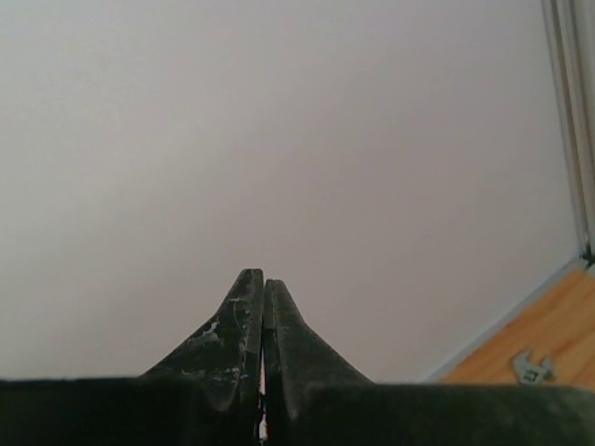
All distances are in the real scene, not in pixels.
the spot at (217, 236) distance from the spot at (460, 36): 39.7 cm
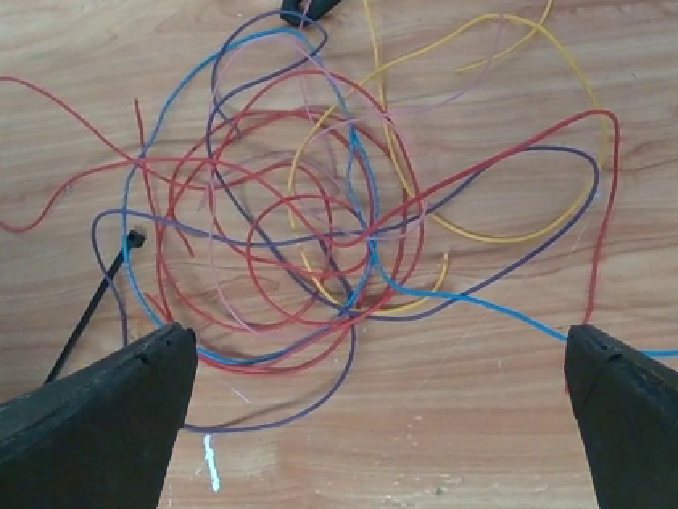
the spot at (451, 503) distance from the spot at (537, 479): 3.8 cm
